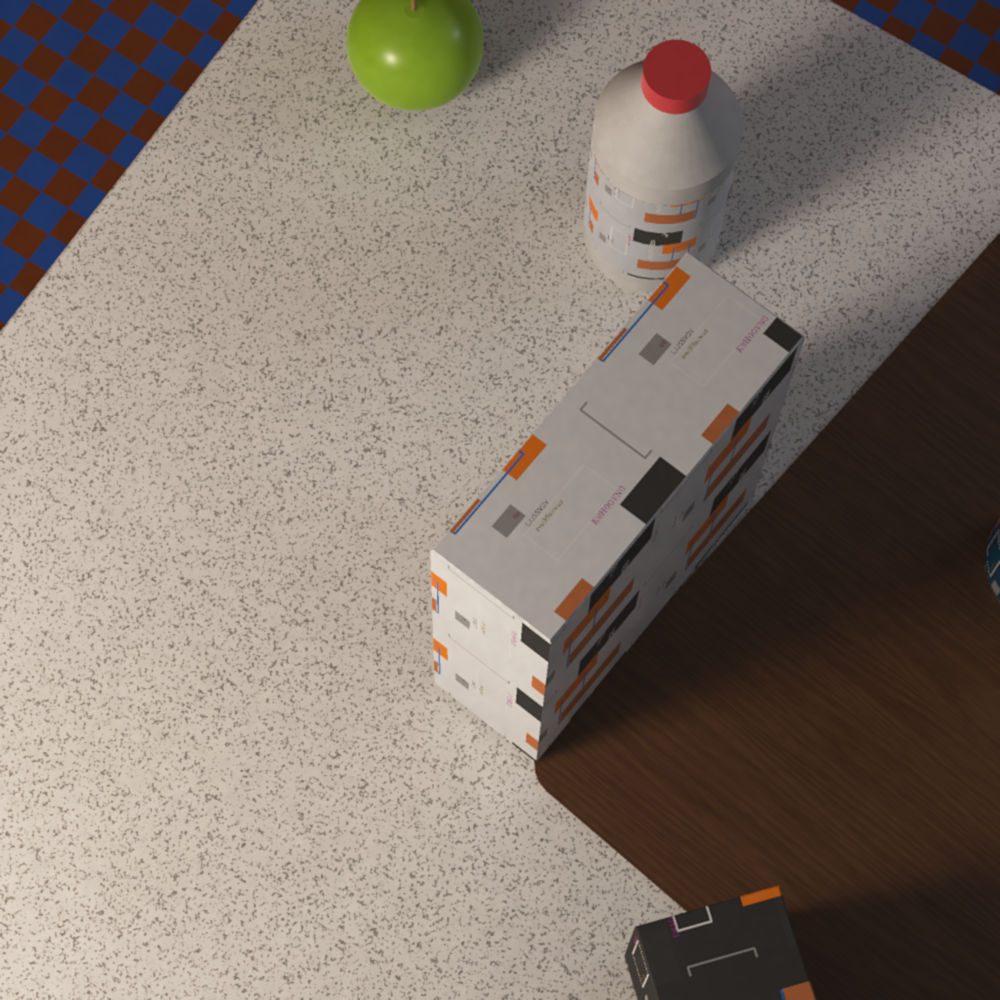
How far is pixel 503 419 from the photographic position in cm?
124.6

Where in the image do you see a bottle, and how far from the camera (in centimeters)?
[660, 165], 115.7 centimeters

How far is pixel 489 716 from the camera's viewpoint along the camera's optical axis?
117.8 centimetres

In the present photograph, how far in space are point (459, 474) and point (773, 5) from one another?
0.303 meters

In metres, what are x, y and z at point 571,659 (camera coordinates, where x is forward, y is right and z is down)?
(1.077, 0.030, 0.067)

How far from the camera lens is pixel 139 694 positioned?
1.198m

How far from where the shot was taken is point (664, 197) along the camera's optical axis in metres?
1.171

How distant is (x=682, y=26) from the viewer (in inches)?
51.96

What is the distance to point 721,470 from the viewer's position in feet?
3.581

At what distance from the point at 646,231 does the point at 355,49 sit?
6.97 inches

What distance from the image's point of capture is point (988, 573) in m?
1.213

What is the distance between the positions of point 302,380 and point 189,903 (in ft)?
0.849

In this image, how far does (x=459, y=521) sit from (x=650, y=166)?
226mm

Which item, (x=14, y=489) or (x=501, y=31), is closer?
(x=14, y=489)

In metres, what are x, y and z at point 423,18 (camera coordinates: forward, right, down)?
(1.248, -0.037, -0.233)

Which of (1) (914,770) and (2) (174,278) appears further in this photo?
(2) (174,278)

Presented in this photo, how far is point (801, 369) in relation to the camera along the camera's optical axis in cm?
125.7

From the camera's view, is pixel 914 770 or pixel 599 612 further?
pixel 914 770
